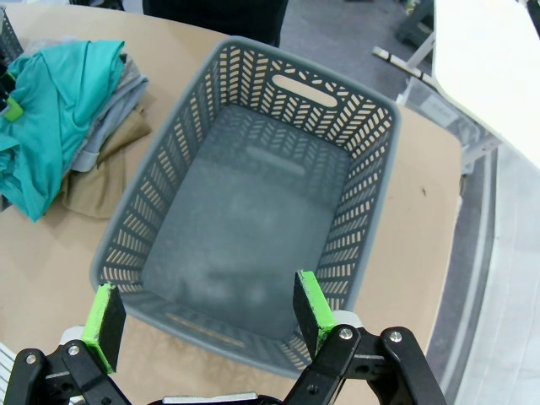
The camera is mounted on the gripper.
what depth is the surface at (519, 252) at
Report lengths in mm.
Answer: 1124 millimeters
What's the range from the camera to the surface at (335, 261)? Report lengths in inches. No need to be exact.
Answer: 13 inches
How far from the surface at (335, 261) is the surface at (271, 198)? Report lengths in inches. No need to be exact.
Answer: 5 inches
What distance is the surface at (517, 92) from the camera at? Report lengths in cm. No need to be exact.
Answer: 57 centimeters
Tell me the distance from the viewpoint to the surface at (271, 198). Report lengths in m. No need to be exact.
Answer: 0.40 meters
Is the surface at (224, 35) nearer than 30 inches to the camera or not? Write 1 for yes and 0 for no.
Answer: 1
